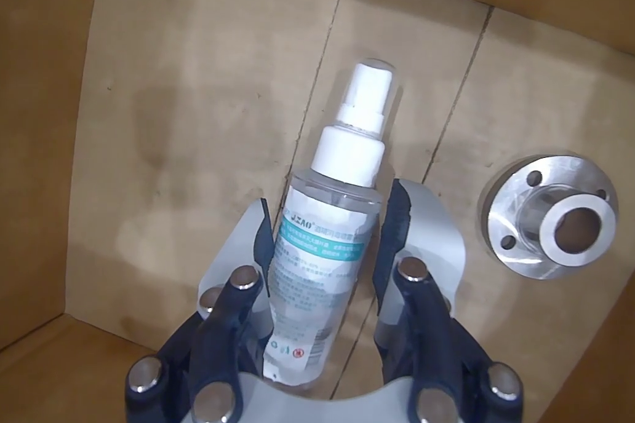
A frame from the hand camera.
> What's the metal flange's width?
For the metal flange, the width is 60 millimetres.
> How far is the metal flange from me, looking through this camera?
Seen from the camera, the metal flange lies at a depth of 126 millimetres.
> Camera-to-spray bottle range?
Along the camera's viewing axis, the spray bottle is 107 millimetres out.
